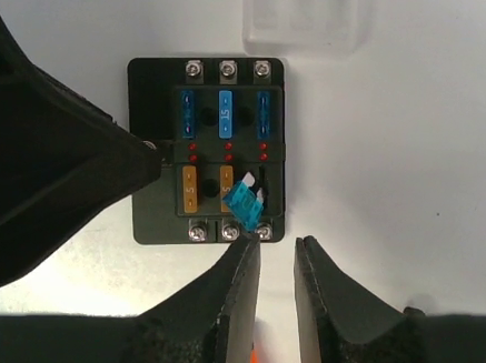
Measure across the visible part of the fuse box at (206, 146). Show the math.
Actual size ~ 8.4 cm
Endpoints: (205, 58), (209, 242)
Size in the image = sqrt((209 - 205)**2 + (242 - 58)**2) = 184 px
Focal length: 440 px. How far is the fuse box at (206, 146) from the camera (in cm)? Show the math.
Distance from the camera = focal length * actual size / size in the image = 440 * 8.4 / 184 = 20.1 cm
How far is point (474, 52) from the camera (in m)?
0.207
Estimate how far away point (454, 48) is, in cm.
20.6
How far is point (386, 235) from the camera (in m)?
0.214
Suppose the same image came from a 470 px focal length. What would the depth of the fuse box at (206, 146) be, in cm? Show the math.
Distance from the camera = focal length * actual size / size in the image = 470 * 8.4 / 184 = 21.5 cm
